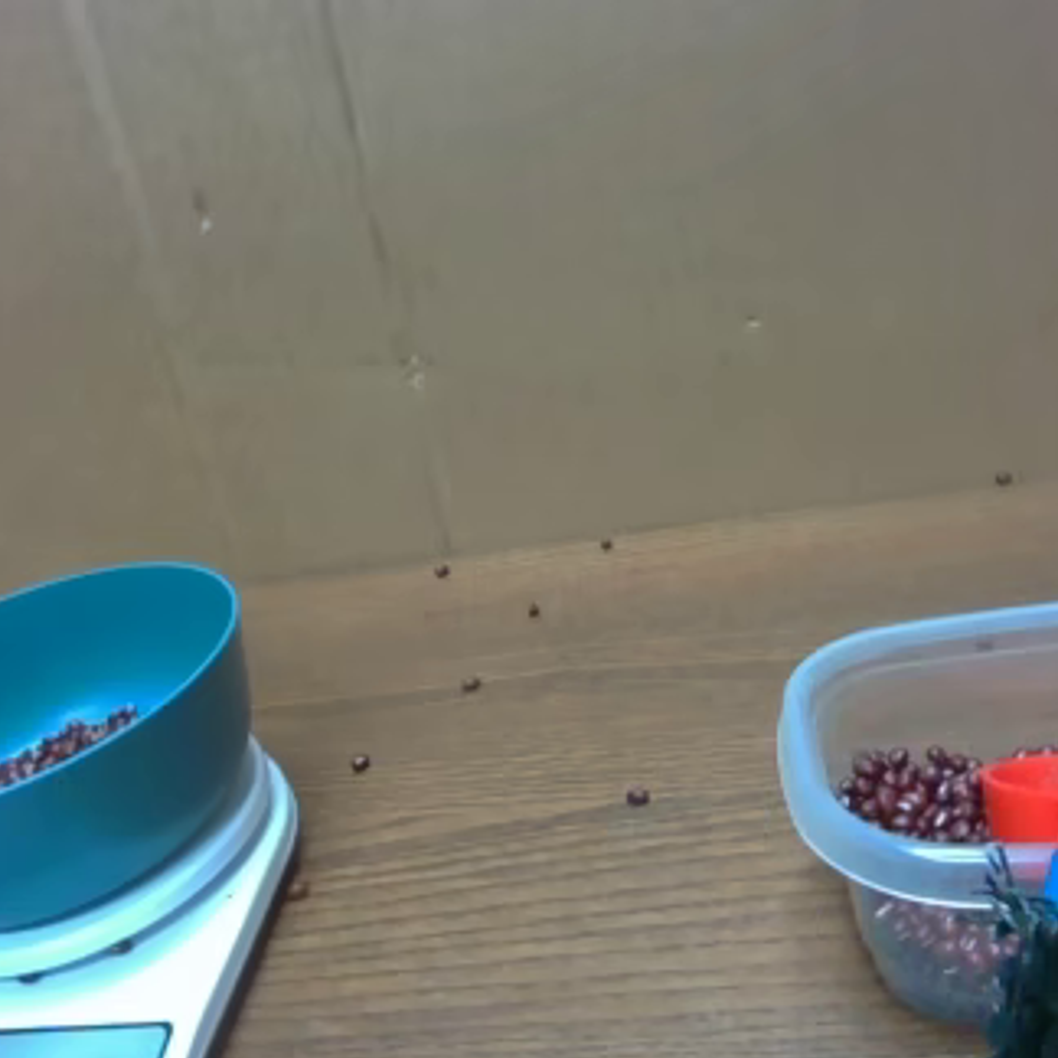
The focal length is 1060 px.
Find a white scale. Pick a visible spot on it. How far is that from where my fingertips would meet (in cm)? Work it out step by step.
Where the fingertips would meet: pixel (492, 972), depth ≈ 9.5 cm
White scale: pixel (115, 981), depth ≈ 34.1 cm
Forward = object depth - fingertip depth = 34.1 - 9.5 = 24.6 cm
Right of the fingertips ≈ -12.2 cm
Down from the fingertips ≈ 9.4 cm
Total distance = sqrt(forward^2 + right^2 + down^2) = sqrt(24.6^2 + (-12.2)^2 + 9.4^2) = 29.0 cm
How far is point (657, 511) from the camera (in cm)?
62.2
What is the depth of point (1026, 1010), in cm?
9.3
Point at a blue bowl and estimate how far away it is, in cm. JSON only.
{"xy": [115, 638], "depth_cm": 45.4}
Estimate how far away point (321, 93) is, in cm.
55.1
